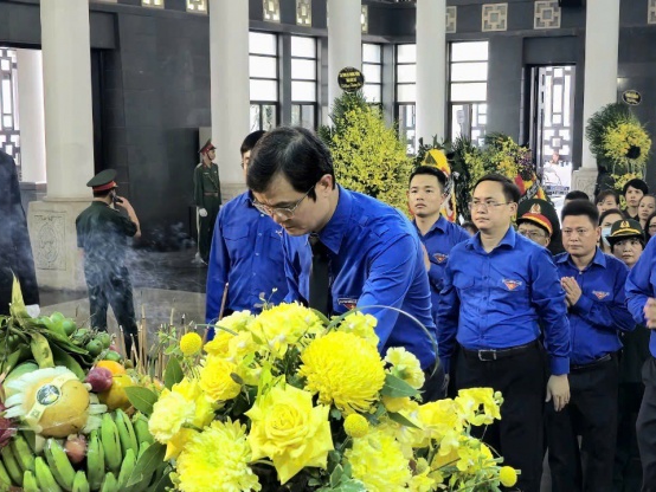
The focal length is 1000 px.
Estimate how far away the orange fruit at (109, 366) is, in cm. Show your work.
Endpoints: (99, 360), (124, 373)
Real span ~ 6.0 cm
Span in pixels = sqrt((124 - 99)**2 + (373 - 360)**2) = 28 px
Distance = focal length * real span / span in pixels = 1000 * 6.0 / 28 = 214.3 cm
